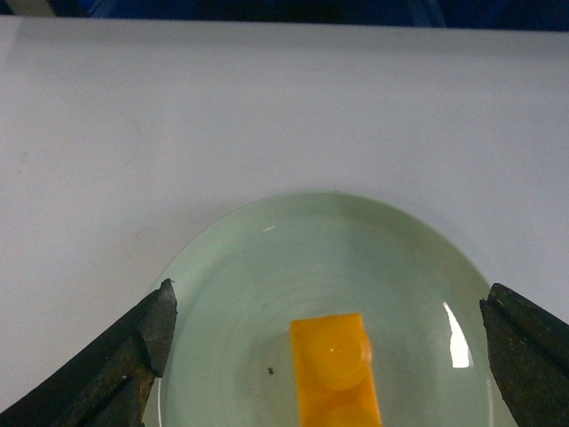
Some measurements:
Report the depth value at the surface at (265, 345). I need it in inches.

7.2 inches

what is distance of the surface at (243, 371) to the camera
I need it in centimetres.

17.7 centimetres

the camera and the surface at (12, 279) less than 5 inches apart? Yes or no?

No

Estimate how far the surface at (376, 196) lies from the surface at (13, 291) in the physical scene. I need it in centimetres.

20.8 centimetres

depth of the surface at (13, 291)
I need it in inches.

7.9 inches

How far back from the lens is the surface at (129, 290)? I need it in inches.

7.8 inches

